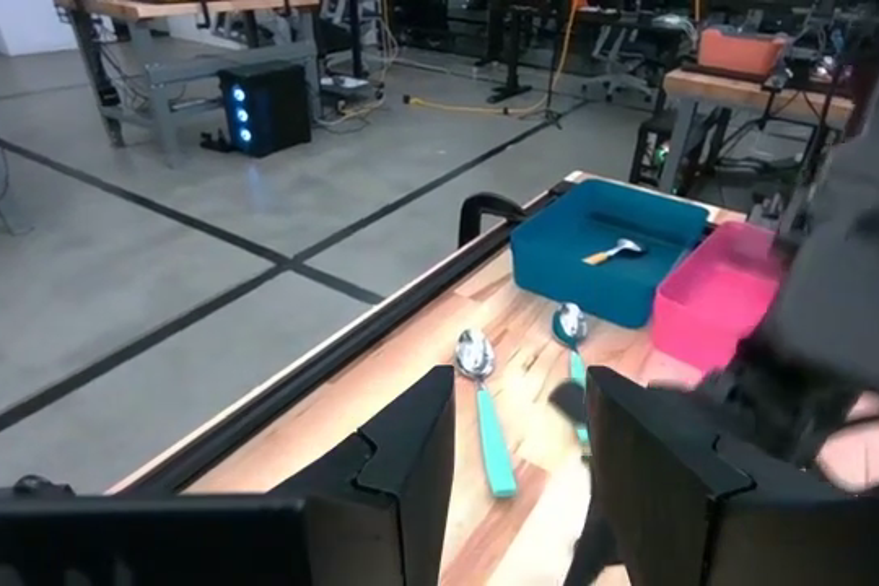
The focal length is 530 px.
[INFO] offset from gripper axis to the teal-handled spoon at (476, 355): left 0.3 in and down 6.9 in
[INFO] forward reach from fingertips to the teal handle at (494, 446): 10.5 in
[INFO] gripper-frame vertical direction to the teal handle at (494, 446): down
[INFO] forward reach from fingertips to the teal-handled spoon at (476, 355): 14.7 in
